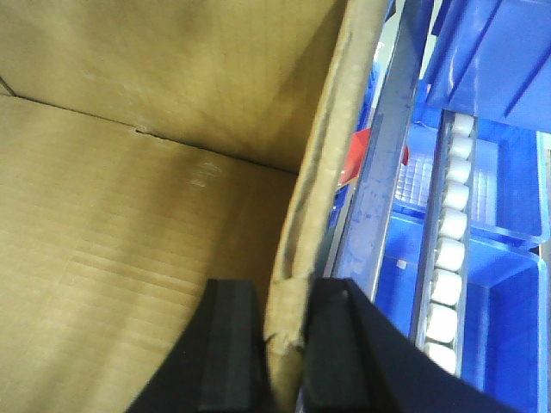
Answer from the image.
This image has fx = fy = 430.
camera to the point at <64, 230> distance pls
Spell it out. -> thirty centimetres
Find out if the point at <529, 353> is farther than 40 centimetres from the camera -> yep
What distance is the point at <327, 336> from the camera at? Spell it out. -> nine centimetres
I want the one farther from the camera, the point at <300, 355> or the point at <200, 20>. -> the point at <200, 20>
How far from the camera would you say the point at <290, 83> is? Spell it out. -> twenty-four centimetres
